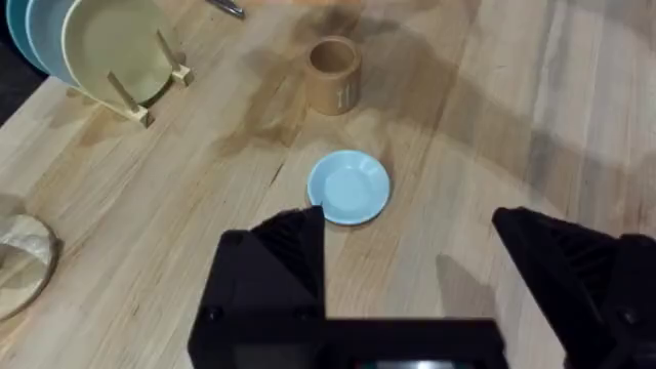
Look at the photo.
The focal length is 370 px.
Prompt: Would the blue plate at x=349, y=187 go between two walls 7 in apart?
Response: Yes.

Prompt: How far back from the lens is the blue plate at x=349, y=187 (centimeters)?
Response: About 36.5 cm.

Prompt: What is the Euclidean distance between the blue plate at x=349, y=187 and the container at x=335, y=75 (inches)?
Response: About 4.3 in.

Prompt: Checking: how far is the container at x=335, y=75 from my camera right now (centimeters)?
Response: About 35.9 cm.

